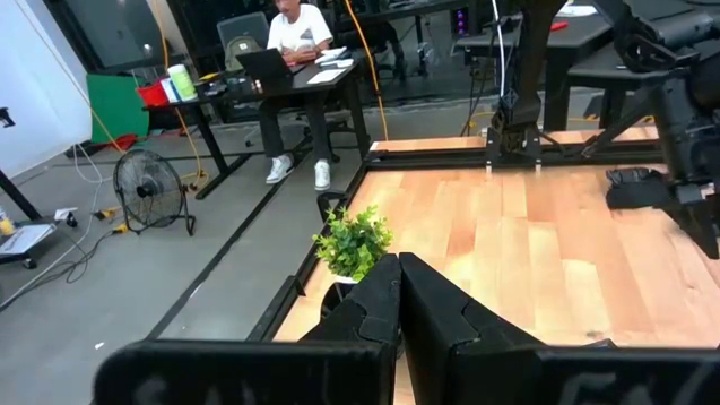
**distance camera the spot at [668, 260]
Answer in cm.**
Maybe 53.1 cm.

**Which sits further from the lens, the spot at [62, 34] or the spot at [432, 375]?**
Farther: the spot at [62, 34]

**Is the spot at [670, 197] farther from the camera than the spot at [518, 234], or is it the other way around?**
My answer is the spot at [518, 234].

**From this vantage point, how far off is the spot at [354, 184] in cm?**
Its depth is about 88.1 cm.

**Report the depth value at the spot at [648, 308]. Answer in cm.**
Its depth is about 47.7 cm.

